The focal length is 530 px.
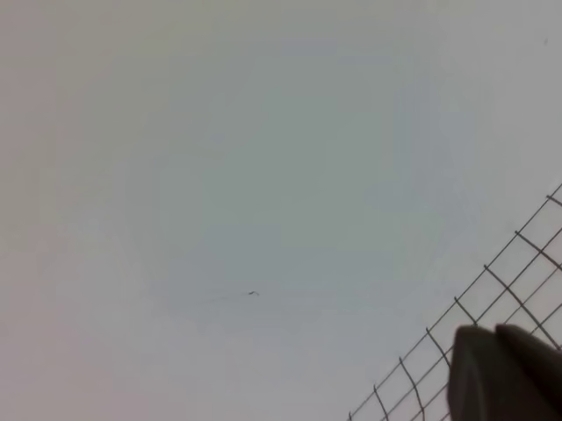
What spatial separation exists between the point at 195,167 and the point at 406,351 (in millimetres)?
315

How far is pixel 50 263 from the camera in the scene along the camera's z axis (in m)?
0.533

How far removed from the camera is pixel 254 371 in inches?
23.81

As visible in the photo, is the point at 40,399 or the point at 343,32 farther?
the point at 40,399

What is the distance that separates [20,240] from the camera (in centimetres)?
52.1

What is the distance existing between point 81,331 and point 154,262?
114mm

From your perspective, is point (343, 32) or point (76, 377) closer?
point (343, 32)

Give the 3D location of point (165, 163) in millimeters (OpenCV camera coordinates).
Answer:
(-99, -59, 498)

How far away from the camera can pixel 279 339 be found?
591 mm

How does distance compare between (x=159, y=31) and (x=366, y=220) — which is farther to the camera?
(x=366, y=220)

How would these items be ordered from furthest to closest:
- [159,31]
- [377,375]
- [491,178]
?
1. [377,375]
2. [491,178]
3. [159,31]

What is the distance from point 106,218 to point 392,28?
0.316 meters

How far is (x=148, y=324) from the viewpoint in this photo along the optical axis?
568 millimetres

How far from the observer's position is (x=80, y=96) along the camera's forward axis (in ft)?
1.534

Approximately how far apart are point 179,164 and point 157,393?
0.889 ft

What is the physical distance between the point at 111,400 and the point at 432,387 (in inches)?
13.69

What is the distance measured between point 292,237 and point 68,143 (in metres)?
0.229

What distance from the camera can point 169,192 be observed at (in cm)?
51.0

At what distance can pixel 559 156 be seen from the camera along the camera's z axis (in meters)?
0.528

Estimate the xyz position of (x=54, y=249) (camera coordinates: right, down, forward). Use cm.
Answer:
(-21.2, 2.3, 52.7)

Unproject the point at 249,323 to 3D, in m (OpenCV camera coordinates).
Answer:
(-0.024, 0.105, 0.579)

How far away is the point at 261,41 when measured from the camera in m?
0.460

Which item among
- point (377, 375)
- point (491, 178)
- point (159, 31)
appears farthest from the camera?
point (377, 375)
